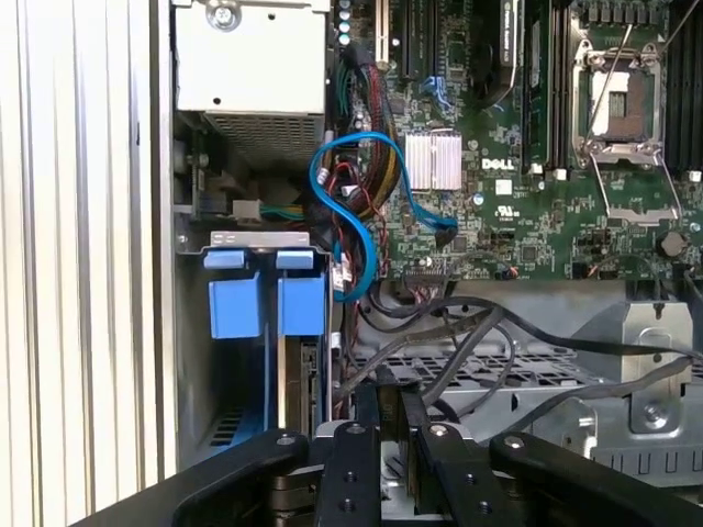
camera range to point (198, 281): 226mm
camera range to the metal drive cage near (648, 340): 274mm
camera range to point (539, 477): 100mm
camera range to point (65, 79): 327mm
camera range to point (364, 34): 327mm
